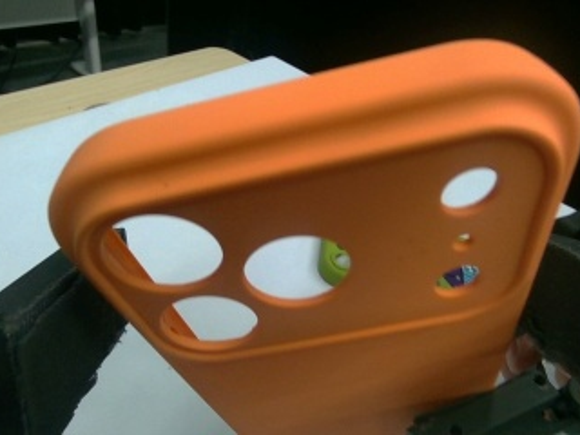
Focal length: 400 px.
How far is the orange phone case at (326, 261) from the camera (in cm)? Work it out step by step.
True size ≈ 6.6 cm
Endpoints: (122, 311), (557, 206)
Size in pixels = sqrt((557 - 122)^2 + (311 - 206)^2) = 447 px
Depth = focal length * true size / size in pixels = 400 * 6.6 / 447 = 5.9 cm
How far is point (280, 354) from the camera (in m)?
0.078
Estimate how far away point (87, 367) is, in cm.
7.1
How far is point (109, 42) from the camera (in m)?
2.055
